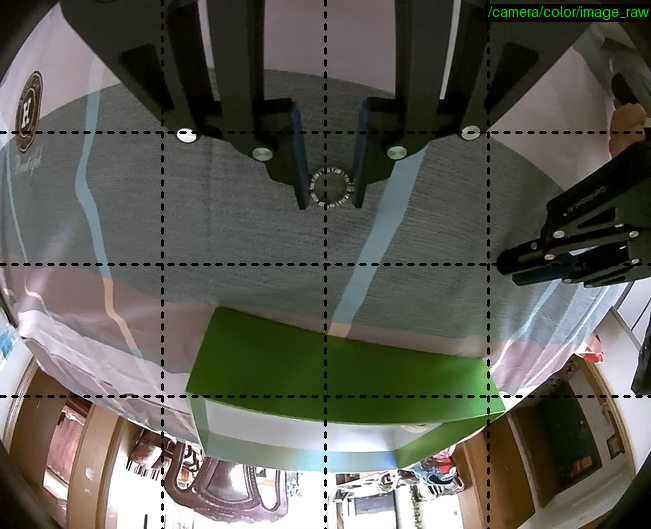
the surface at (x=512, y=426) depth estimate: 2.52 metres
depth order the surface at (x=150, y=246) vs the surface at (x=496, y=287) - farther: The surface at (x=496, y=287)
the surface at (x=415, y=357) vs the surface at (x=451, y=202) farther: The surface at (x=415, y=357)
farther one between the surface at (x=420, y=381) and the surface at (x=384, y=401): The surface at (x=420, y=381)
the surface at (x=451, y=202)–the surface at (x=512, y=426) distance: 4.52 metres
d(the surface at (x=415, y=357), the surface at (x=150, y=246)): 0.23 metres
